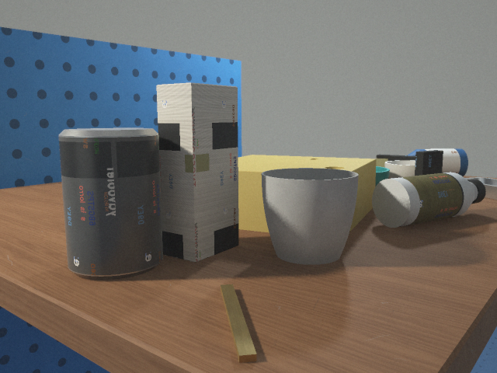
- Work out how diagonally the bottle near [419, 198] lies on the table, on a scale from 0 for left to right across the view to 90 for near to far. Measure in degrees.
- Approx. 30°.
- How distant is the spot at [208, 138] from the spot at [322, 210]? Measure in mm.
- Approx. 110 mm.
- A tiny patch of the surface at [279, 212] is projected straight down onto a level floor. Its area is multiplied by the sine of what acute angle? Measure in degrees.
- Approx. 7°.
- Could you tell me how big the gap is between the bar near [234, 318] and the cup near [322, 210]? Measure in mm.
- Approx. 69 mm.
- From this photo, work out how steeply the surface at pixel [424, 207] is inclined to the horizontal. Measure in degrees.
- Approx. 85°.
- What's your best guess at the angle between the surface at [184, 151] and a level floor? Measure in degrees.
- Approx. 90°.
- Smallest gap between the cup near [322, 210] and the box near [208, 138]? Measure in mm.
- Approx. 26 mm.
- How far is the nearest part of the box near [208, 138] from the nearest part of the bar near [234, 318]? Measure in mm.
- Approx. 64 mm.
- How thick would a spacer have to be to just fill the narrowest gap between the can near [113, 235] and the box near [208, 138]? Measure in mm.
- Approx. 5 mm.
